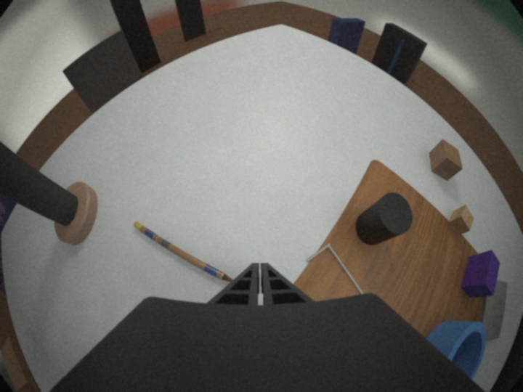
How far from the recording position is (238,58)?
0.32m

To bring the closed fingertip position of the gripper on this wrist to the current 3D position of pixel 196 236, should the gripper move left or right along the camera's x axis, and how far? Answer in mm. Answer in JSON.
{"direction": "left", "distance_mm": 63}

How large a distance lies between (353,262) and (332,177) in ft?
0.31

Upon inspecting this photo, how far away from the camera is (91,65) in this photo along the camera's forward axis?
1.18 m

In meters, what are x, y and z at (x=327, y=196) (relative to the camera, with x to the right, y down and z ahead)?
(0.071, 0.000, 0.201)

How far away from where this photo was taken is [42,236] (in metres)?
0.18

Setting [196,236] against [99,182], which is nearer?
[196,236]

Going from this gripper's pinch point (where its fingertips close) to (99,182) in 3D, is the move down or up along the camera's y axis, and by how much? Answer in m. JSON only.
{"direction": "up", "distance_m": 0.076}

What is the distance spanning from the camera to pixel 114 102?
0.29 m

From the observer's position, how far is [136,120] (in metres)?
0.26

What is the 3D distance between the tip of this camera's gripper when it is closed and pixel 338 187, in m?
0.13

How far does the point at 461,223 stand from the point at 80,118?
310.7 centimetres

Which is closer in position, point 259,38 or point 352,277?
point 352,277

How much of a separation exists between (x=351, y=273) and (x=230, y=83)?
0.32m

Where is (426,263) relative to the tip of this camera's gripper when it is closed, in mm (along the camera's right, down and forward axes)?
(195, 22, 23)

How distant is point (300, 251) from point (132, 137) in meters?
0.28

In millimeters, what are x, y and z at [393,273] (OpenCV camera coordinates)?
(139, 83, 164)

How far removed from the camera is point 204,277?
16.9cm

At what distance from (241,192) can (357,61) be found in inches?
15.85

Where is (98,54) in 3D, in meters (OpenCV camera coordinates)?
(-1.701, -1.482, 1.148)

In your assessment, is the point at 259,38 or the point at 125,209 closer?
the point at 125,209

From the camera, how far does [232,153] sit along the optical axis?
0.23m

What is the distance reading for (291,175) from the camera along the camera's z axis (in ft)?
0.69

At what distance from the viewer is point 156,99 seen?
0.28m

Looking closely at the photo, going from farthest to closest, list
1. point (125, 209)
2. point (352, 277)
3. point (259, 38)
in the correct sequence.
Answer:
point (259, 38), point (125, 209), point (352, 277)

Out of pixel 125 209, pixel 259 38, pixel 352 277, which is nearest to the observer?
pixel 352 277

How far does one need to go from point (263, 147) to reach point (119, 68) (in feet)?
8.04
